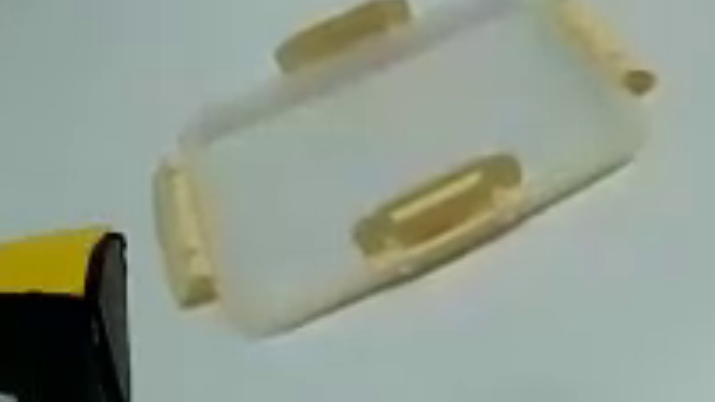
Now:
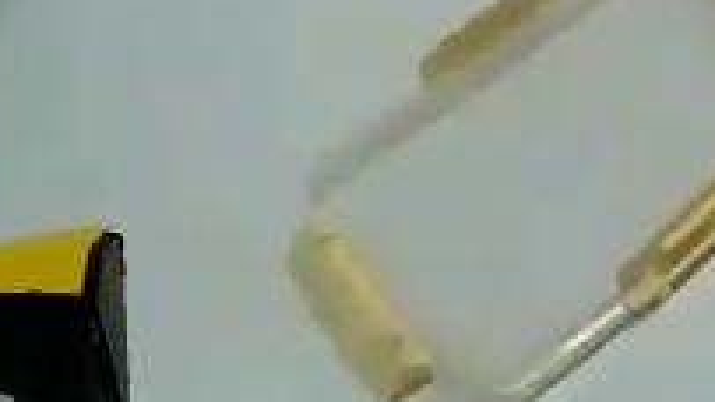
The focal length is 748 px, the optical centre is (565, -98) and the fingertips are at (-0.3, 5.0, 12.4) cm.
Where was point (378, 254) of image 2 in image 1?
[207, 193]
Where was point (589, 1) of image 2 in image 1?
[445, 31]
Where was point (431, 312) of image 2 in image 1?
[233, 249]
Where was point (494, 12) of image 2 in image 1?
[341, 21]
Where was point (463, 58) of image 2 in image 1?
[316, 56]
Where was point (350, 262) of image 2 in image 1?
[184, 193]
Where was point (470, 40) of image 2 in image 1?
[320, 41]
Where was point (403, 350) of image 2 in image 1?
[192, 262]
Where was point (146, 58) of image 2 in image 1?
[107, 32]
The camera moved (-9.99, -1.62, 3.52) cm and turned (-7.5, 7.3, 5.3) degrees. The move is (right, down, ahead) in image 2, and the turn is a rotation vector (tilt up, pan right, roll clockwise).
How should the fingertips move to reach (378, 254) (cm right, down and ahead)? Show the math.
In image 1: (207, 193)
Lens distortion: too large to triangulate
Estimated depth ≈ 21.8 cm
Right of the camera ≈ -6.1 cm
Down from the camera ≈ 11.4 cm
From the fingertips = (right, down, depth) - fingertips = (-6.1, 11.4, 21.8) - (-0.3, 5.0, 12.4) = (-5.8, 6.4, 9.4) cm
Between the fingers? no
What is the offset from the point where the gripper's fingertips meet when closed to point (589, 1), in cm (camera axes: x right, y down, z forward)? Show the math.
In image 1: (445, 31)
Lens distortion: small
Corrected for the turn = (445, 31) rotated by (7.5, -7.3, -5.3) degrees = (355, -51)
Shift in x = 355 - 589 = -234 px
Pixels from centre = 355 - 565 = -210 px
Depth = (focal length · move right - pixels from centre · move ahead) / shift = (748 · (-9.99) - (-210) · 3.52) / (-234) = (-7472.52 - (-739.2)) / (-234) = -6733.32 / (-234) = 28.8 cm
Right of the camera = (x - centre x) · depth / focal length = (589 - 565) · 28.8 / 748 = 0.9 cm
Down from the camera = (y - centre y) · depth / focal length = (1 - (-98)) · 28.8 / 748 = 3.8 cm
From the fingertips = (right, down, depth) - fingertips = (0.9, 3.8, 28.8) - (-0.3, 5.0, 12.4) = (1.2, -1.2, 16.4) cm
Between the fingers? no
